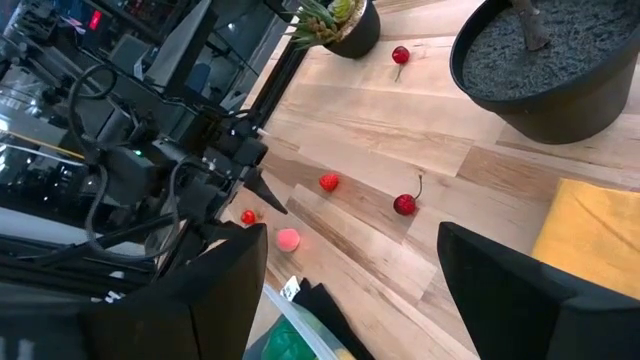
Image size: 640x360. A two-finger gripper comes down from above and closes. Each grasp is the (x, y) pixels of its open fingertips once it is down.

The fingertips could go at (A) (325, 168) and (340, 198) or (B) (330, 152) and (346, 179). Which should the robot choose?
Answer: A

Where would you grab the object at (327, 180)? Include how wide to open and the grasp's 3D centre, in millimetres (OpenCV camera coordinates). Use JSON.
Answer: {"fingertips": [[323, 197], [340, 170]], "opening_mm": 45, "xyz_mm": [7, 4, 456]}

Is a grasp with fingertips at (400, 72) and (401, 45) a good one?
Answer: Yes

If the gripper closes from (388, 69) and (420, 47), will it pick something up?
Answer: Yes

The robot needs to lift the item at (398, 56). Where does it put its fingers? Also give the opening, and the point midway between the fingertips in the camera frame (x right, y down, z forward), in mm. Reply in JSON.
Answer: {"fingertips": [[391, 68], [415, 46]], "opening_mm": 42, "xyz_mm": [109, -177, 465]}

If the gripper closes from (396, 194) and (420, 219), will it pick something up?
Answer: Yes

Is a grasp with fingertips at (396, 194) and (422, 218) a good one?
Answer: Yes

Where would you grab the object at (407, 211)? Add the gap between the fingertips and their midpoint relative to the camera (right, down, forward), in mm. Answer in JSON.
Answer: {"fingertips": [[396, 223], [419, 190]], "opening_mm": 44, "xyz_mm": [87, 28, 352]}

